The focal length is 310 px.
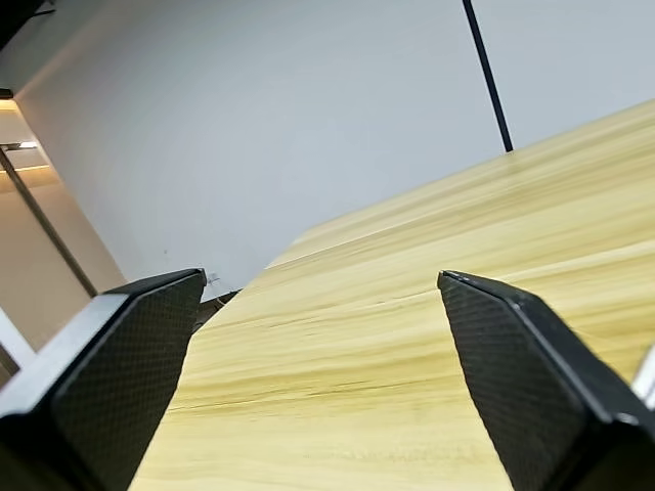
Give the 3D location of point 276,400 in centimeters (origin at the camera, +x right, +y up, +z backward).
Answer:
(-4.1, -10.6, -23.7)

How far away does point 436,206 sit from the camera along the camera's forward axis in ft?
1.81

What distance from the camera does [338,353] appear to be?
0.26 m

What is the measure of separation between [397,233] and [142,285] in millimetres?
453

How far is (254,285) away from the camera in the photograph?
0.60m

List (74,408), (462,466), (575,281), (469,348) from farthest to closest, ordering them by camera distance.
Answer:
(575,281)
(462,466)
(469,348)
(74,408)

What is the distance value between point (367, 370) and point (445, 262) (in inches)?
6.36

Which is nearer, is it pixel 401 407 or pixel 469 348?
pixel 469 348

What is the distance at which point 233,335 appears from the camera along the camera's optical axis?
1.299 ft

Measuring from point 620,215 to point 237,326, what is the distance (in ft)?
1.39

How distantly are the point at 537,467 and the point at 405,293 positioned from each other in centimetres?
24.9

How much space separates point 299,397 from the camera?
22.8 centimetres

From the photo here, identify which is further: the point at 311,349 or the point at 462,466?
the point at 311,349

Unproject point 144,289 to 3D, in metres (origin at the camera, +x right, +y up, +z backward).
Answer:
(-0.042, -0.006, -0.070)

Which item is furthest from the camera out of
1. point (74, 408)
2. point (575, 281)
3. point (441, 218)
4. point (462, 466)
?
point (441, 218)

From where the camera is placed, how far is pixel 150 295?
7.0cm

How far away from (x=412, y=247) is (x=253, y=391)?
0.26m

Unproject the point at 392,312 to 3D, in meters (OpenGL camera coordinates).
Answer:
(0.056, -0.045, -0.280)

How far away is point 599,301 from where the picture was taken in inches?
7.44

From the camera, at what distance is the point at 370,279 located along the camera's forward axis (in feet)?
1.21

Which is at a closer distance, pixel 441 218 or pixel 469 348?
pixel 469 348

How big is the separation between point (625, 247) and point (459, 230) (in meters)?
0.18

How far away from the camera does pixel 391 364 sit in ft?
0.71
